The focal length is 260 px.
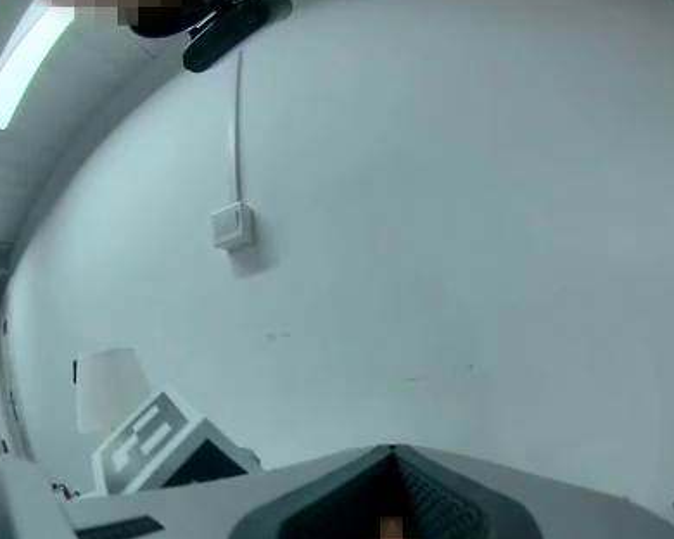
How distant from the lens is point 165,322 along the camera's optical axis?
2.294ft

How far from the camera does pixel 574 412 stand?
0.319 meters

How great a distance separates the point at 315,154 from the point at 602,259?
66.2 centimetres

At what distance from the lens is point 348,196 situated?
559mm

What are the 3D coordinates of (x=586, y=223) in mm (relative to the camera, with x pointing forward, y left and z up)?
(379, -487, 115)

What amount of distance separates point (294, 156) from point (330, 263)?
0.941ft

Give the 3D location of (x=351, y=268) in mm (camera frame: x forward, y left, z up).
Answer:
(528, -29, 2)

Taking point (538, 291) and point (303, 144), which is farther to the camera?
point (303, 144)

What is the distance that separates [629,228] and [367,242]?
1.869ft

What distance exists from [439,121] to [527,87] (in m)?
0.250

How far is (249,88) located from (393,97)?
1.473ft

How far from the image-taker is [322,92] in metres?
0.641

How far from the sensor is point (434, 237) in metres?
0.482

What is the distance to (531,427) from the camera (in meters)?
0.346

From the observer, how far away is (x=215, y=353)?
61.7 centimetres

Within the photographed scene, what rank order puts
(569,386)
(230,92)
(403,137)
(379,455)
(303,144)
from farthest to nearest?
(230,92)
(303,144)
(403,137)
(569,386)
(379,455)

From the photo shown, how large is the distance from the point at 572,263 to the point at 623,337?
0.191 m

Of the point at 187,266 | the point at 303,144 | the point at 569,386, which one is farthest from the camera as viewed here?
the point at 187,266

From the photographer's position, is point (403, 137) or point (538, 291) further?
point (403, 137)

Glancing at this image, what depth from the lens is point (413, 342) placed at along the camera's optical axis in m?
0.460

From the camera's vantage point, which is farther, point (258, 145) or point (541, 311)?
point (258, 145)

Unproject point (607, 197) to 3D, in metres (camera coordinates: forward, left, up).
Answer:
(0.368, -0.549, 0.182)

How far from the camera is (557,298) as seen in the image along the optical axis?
0.378 m
